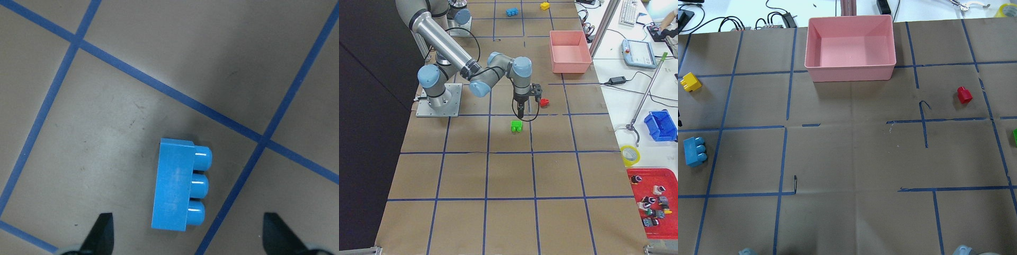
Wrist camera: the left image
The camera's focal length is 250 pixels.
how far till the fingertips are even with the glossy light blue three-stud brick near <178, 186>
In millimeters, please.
About 101 millimeters.
